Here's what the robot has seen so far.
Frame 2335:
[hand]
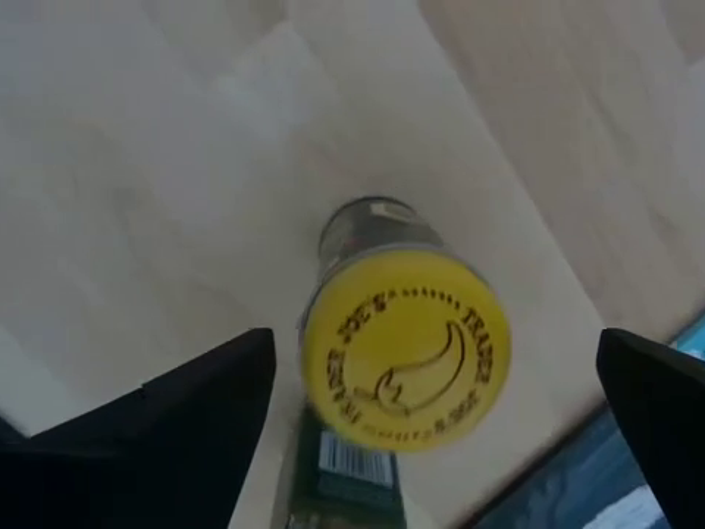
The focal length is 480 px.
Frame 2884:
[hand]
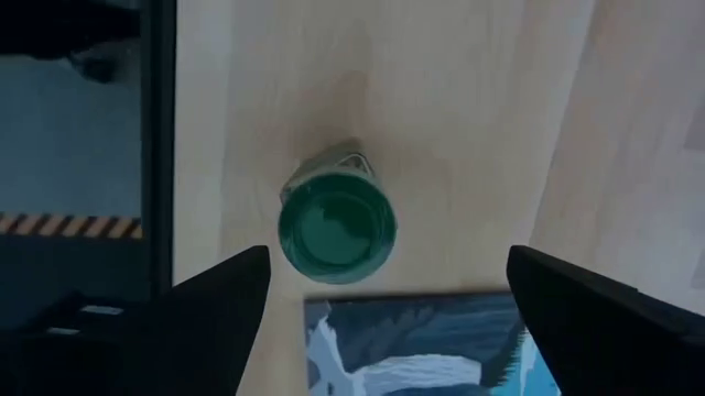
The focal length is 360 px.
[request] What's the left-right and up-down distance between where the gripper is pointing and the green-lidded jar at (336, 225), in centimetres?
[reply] Left: 1.7 centimetres; up: 0.3 centimetres.
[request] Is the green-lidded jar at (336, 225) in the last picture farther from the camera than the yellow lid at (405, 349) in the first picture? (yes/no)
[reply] Yes.
